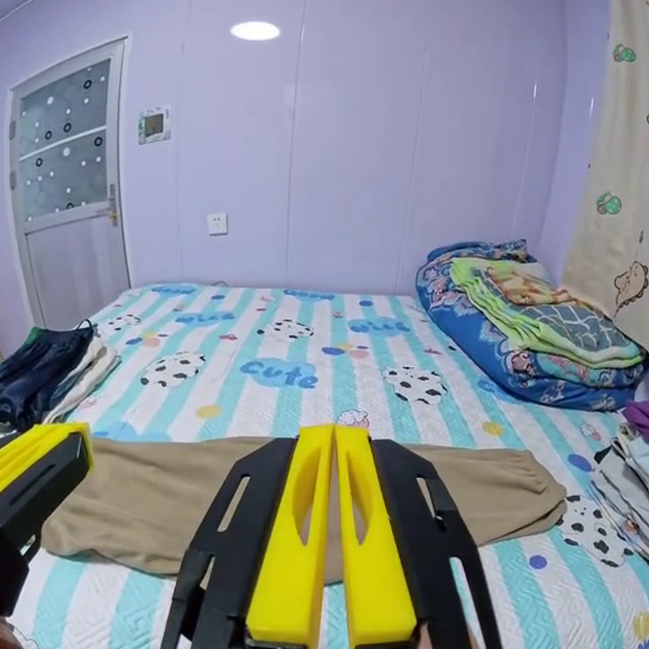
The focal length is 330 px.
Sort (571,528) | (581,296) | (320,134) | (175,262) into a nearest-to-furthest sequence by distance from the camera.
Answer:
(571,528)
(581,296)
(320,134)
(175,262)

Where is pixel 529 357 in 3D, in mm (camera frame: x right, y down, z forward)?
(557, 58, 818)

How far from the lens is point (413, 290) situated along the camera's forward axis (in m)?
1.732

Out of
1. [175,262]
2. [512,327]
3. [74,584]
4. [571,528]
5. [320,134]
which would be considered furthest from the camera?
[175,262]

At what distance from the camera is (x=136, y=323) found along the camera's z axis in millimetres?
1231

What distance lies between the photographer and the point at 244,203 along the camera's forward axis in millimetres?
1621

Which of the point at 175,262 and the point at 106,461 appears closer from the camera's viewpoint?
the point at 106,461

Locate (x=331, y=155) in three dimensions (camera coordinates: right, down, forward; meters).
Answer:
(0.025, -0.803, 1.532)

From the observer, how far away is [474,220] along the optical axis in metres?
1.594

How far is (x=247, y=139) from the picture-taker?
1516 mm

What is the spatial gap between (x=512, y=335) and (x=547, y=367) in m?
0.138

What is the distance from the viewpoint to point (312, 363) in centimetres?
97.3

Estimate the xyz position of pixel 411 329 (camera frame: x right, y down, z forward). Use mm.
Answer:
(342, 12, 1310)

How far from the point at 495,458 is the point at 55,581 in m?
0.836

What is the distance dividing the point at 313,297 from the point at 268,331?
1.479ft

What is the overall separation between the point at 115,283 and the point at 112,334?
2.683 ft

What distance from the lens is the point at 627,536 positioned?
392 mm

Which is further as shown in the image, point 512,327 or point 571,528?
point 512,327

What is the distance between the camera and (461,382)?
0.925 meters

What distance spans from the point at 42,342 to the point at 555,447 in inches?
55.93

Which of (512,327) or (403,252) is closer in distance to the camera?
(512,327)

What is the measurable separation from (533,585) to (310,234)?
160.1 centimetres

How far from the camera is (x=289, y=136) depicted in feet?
4.943
